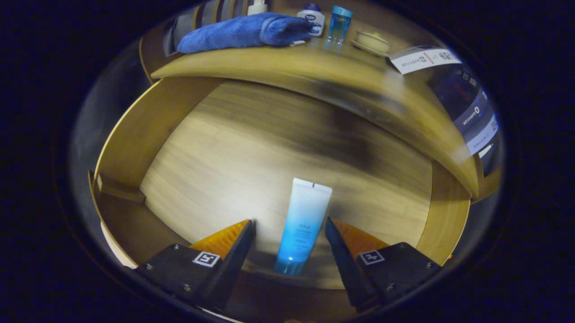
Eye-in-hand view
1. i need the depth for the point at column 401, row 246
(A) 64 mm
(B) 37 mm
(A)
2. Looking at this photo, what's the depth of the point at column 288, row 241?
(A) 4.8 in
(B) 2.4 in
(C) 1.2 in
(A)
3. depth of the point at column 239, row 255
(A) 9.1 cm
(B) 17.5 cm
(A)
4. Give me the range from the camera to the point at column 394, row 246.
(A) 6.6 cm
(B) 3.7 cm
(A)
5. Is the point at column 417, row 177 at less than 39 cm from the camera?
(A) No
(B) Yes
(B)
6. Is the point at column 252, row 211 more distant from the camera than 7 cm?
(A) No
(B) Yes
(B)
